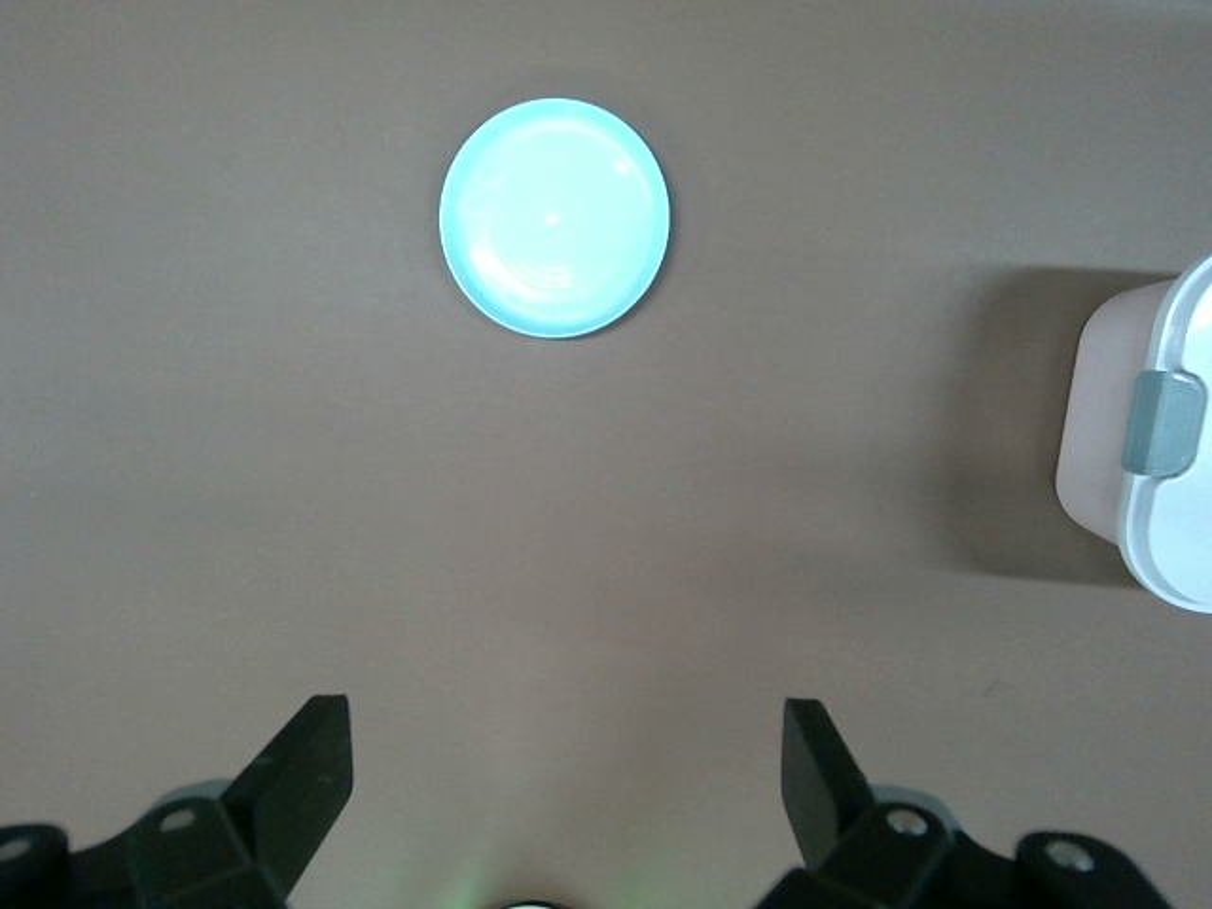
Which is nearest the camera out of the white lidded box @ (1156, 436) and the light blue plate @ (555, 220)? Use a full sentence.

Comparing the white lidded box @ (1156, 436) with the light blue plate @ (555, 220), the nearer to the camera is the white lidded box.

